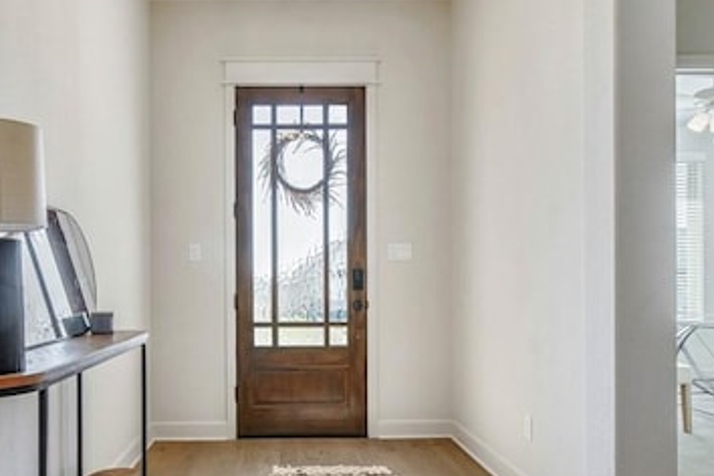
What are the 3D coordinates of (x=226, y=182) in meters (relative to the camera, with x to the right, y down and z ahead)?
(-0.87, -0.36, 4.14)

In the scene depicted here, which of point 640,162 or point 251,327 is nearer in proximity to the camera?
point 640,162

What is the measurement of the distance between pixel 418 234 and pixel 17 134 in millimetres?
3165

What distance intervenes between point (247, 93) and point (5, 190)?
9.99 feet

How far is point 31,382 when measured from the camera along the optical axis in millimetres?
1295

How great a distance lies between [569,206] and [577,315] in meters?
0.43

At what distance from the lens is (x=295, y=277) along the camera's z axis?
164 inches

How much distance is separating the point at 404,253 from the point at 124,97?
201 cm

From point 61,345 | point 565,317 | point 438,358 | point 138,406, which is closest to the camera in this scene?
point 61,345

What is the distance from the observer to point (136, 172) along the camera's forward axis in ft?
12.2

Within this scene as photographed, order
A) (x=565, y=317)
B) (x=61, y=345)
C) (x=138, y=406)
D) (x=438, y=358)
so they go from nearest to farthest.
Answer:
(x=61, y=345) < (x=565, y=317) < (x=138, y=406) < (x=438, y=358)

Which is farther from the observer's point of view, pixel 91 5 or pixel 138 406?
pixel 138 406

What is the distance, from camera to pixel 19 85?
205cm

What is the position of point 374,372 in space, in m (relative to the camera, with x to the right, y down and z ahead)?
(0.11, 0.91, 4.18)

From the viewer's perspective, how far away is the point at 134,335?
2.34 metres

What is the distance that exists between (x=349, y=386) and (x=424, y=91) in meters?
2.05

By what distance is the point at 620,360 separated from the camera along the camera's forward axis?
2.07 m

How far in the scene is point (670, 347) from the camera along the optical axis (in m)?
2.08

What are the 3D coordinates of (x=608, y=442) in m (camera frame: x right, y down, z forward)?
(0.82, 0.68, 2.10)

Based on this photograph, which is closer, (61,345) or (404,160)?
(61,345)

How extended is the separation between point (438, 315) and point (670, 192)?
2.29 meters

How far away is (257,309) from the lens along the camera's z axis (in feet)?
13.6

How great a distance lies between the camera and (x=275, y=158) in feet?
13.9
